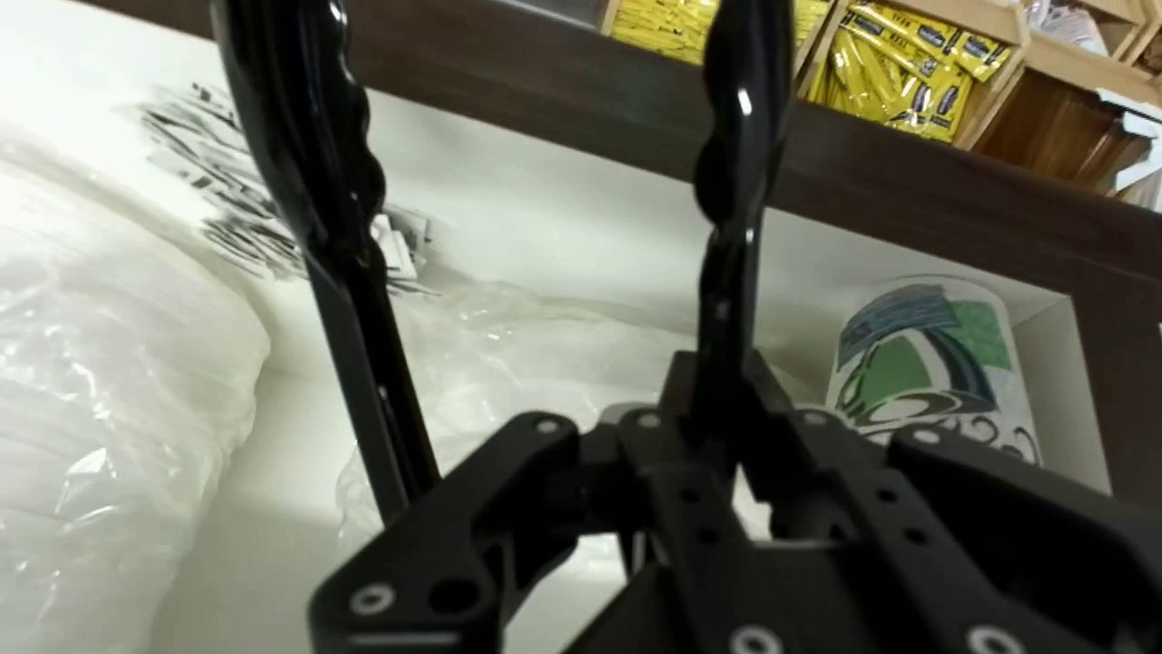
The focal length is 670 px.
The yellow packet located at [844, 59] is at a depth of 22 inches.
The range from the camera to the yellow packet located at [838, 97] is 23 inches.
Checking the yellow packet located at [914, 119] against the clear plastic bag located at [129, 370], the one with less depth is the clear plastic bag.
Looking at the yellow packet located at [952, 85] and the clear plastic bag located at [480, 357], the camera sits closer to the clear plastic bag.
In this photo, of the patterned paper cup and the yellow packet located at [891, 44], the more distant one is the yellow packet.
